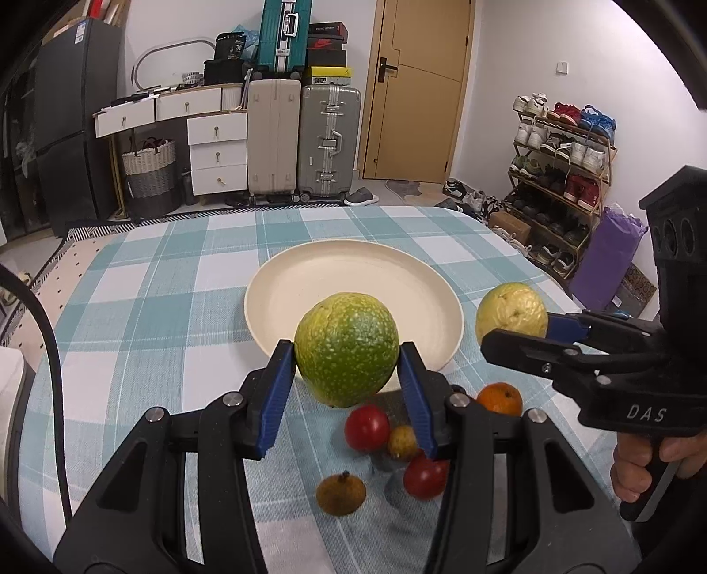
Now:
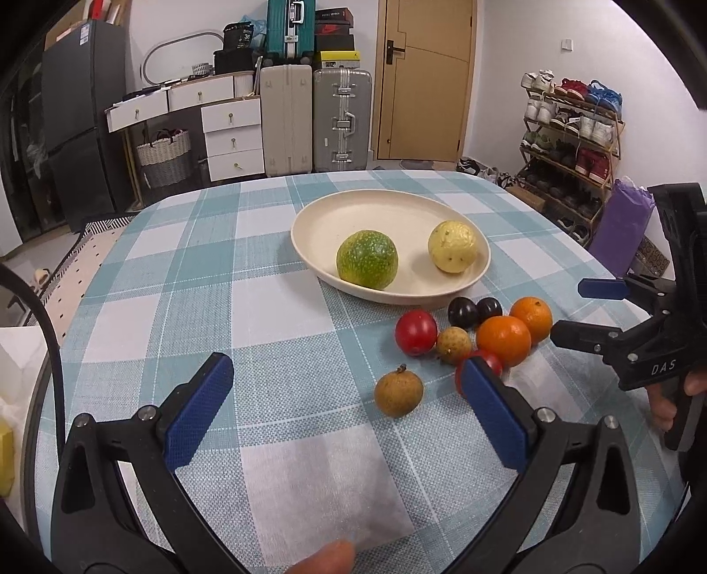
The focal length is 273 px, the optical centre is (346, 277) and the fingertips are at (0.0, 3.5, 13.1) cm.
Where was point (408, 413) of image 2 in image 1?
[351, 513]
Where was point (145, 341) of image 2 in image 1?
[104, 403]
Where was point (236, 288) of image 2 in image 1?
[188, 356]
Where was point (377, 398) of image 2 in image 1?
[318, 500]
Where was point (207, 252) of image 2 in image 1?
[165, 306]
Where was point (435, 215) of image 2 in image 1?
[407, 271]
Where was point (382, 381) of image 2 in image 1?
[323, 486]
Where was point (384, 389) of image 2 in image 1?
[324, 494]
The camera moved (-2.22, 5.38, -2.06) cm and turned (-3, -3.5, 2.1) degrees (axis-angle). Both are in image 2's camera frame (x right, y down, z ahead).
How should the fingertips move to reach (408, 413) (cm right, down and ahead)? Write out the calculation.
Same point in image 1: (351, 513)
Lens distortion: too large to triangulate
Depth ≈ 15.3 cm
Right of the camera ≈ 4.0 cm
Down from the camera ≈ 8.6 cm
Offset = (right, down, depth) - fingertips = (4.0, 8.6, 15.3) - (0.0, 3.5, 13.1) = (4.0, 5.1, 2.2) cm
Would the fingertips close on that exact spot? no
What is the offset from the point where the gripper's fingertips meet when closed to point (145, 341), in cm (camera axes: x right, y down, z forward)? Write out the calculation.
Same point in image 1: (104, 403)
Lens distortion: too large to triangulate
Depth ≈ 18.0 cm
Right of the camera ≈ -17.0 cm
Down from the camera ≈ 5.4 cm
Offset = (right, down, depth) - fingertips = (-17.0, 5.4, 18.0) - (0.0, 3.5, 13.1) = (-17.0, 1.9, 4.9) cm
Would the fingertips close on that exact spot? no
